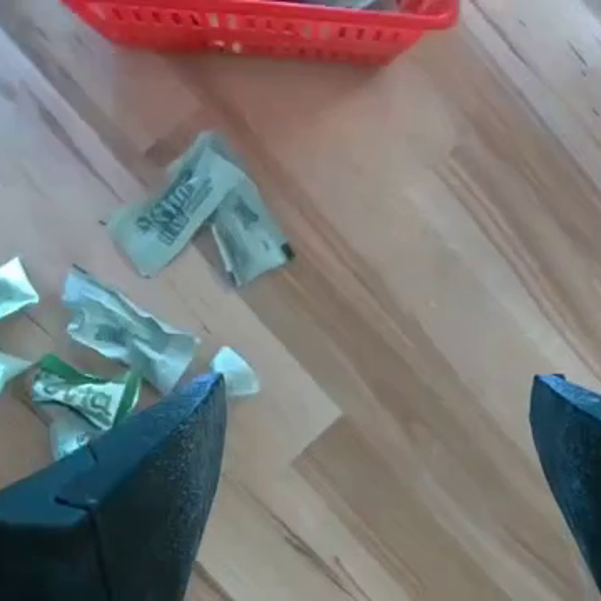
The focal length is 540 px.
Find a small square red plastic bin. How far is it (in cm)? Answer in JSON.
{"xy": [264, 27], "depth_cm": 20.6}
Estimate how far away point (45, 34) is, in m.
0.234
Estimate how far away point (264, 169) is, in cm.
24.3
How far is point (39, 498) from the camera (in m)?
0.060
